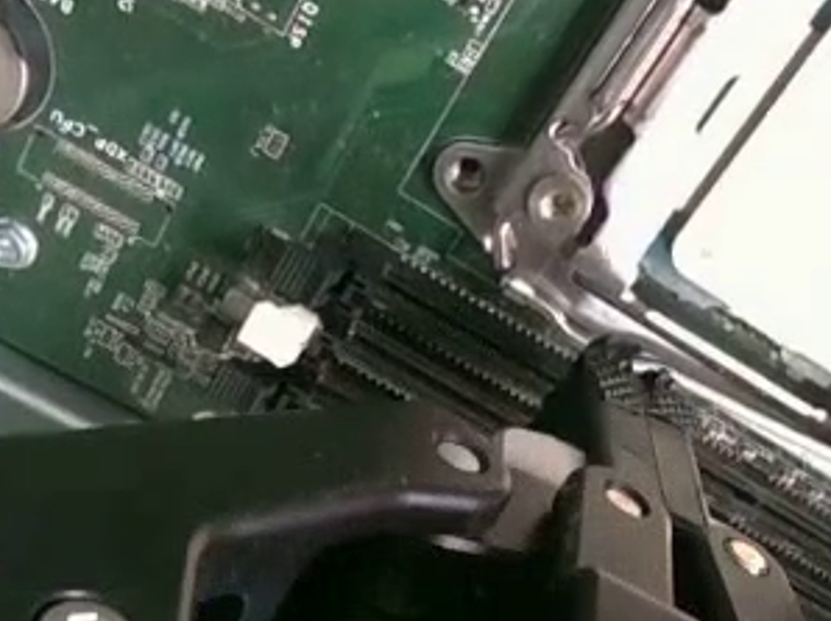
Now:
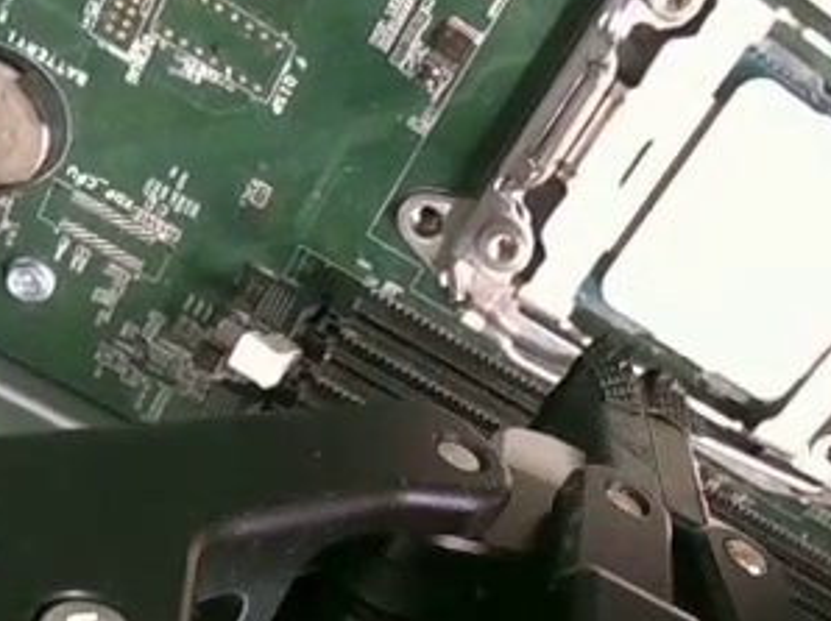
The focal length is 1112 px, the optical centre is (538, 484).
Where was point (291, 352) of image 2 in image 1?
[310, 326]
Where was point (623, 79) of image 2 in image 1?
[704, 3]
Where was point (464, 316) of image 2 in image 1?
[509, 286]
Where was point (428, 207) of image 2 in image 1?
[469, 159]
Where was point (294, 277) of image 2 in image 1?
[313, 240]
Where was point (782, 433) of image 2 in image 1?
out of view
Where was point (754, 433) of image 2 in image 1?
out of view
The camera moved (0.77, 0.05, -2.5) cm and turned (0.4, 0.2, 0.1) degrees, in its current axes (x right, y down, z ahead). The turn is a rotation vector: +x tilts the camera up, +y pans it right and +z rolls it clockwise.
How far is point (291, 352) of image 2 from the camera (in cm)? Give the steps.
Same point in image 1: (310, 326)
Lens distortion: small
Corrected for the turn = (310, 326) rotated by (-0.4, -0.2, -0.1) degrees = (306, 334)
Disparity in y = 334 - 352 = -18 px
Pixels from centre = 334 - 484 = -150 px
Depth = (focal length · move down - pixels from centre · move ahead) / disparity = (1112 · 0.05 - (-150) · (-2.5)) / (-18) = (55.6 - 375) / (-18) = -319.4 / (-18) = 17.7 cm
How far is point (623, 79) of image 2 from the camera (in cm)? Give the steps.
Same point in image 1: (704, 3)
Lens distortion: small
Corrected for the turn = (704, 3) rotated by (-0.4, -0.2, -0.1) degrees = (699, 12)
Disparity in x = 699 - 623 = 76 px
Pixels from centre = 699 - 538 = 161 px
Depth = (focal length · move right - pixels from centre · move ahead) / disparity = (1112 · 0.77 - 161 · (-2.5)) / 76 = (856.24 - (-402.5)) / 76 = 1258.74 / 76 = 16.6 cm
